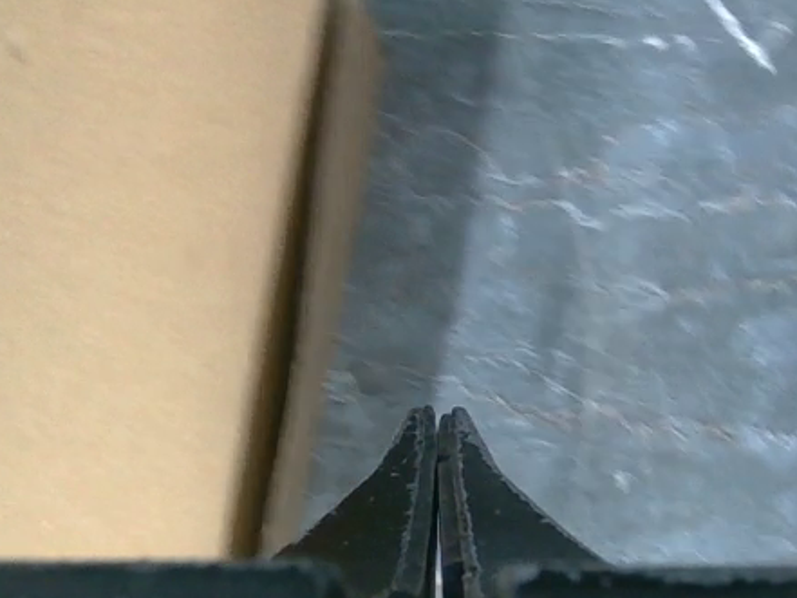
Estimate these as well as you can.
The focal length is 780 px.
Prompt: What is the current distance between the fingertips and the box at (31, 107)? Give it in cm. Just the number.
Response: 9.4

